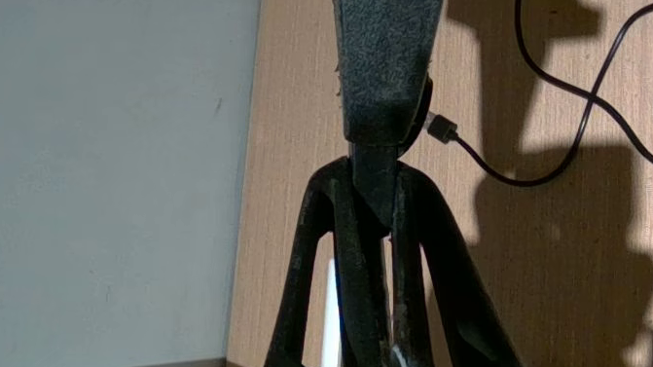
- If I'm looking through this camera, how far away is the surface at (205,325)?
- Around 559 millimeters.
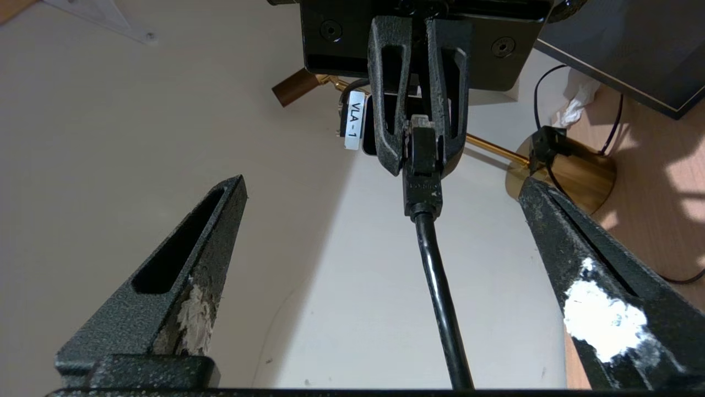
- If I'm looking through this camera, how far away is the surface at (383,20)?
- Around 162 millimeters.
